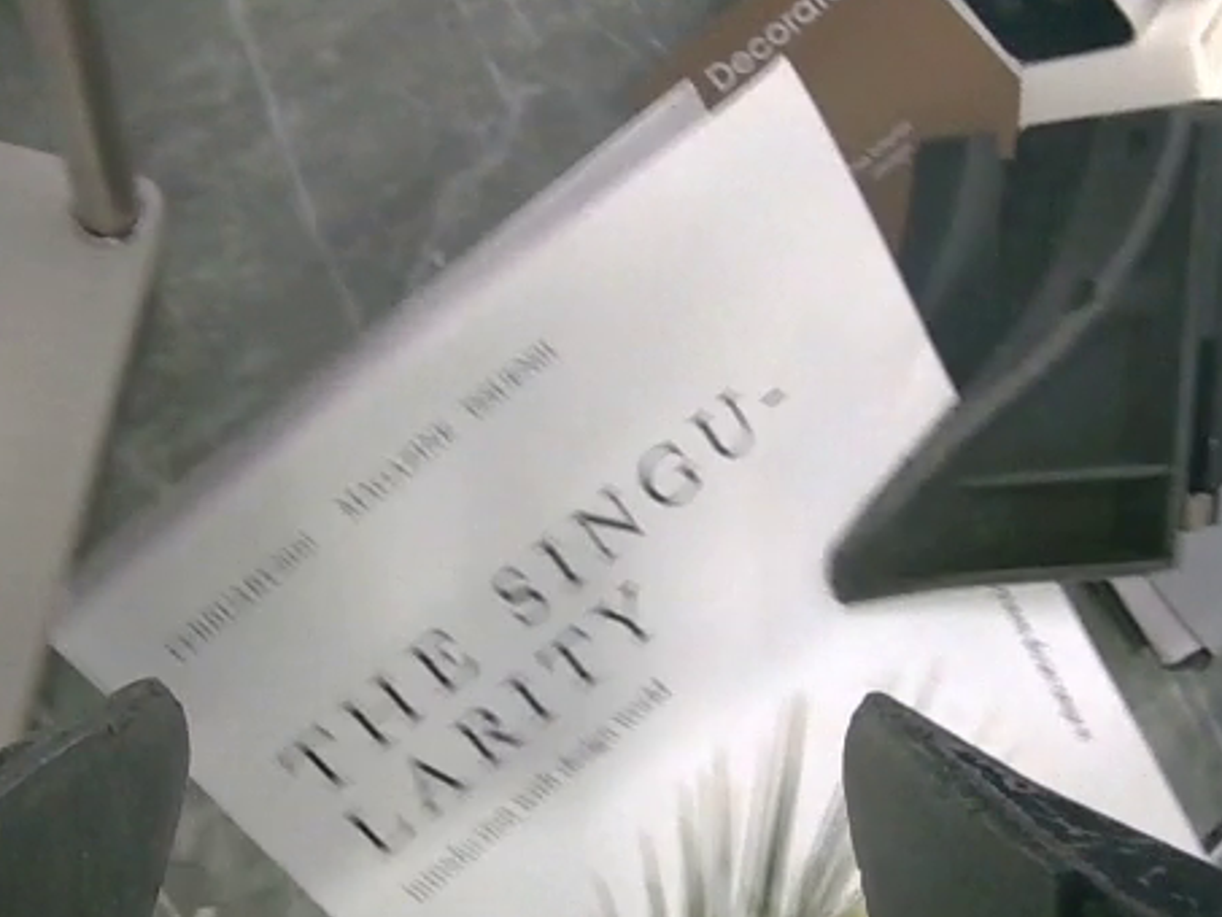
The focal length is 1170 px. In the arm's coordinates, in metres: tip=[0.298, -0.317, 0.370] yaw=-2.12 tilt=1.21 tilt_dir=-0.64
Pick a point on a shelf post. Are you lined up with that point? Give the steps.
Shelf post: pixel (98, 160)
Spot straight below the gripper: (424, 786)
Offset right in the picture ≈ -0.111 m
Offset up in the picture ≈ 0.235 m
Picture right, in the arm's axes = (cos(yaw), sin(yaw)) = (cos(-2.12), sin(-2.12)) = (-0.522, -0.853)
Picture up, in the arm's axes = (-sin(yaw), cos(yaw)) = (0.853, -0.522)
Move = offset right × picture right + offset up × picture up = -0.111 × (-0.522, -0.853) + 0.235 × (0.853, -0.522) = (0.258, -0.028) m
Target = tip + move = (0.298, -0.317) + (0.258, -0.028) = (0.556, -0.345) m
Distance to move = √(0.258² + (-0.028)²) = 0.260 m
Lined up (within 0.02 m)? 0.260 ≥ 0.02, so no
